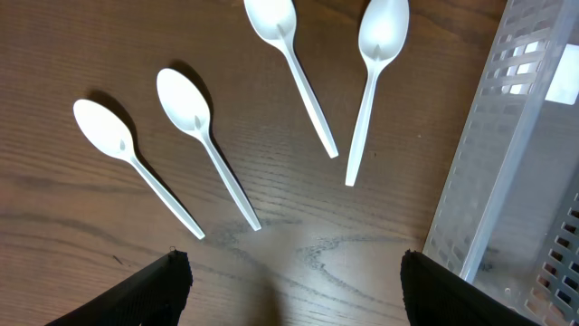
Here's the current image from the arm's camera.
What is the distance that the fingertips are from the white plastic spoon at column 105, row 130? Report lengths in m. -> About 0.252 m straight-line.
